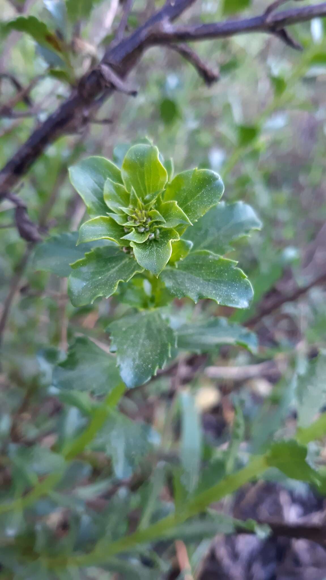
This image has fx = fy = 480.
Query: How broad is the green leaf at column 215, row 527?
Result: 0.4 inches
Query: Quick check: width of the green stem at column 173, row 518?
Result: 0.2 inches
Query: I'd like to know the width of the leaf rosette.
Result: 2.3 inches
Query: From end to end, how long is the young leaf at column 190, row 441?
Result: 1.8 inches
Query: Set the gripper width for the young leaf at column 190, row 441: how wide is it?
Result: 0.4 inches
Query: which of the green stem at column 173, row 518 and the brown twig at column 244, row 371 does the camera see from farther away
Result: the brown twig
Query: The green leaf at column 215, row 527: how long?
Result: 1.5 inches
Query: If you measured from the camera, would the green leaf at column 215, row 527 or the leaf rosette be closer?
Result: the leaf rosette
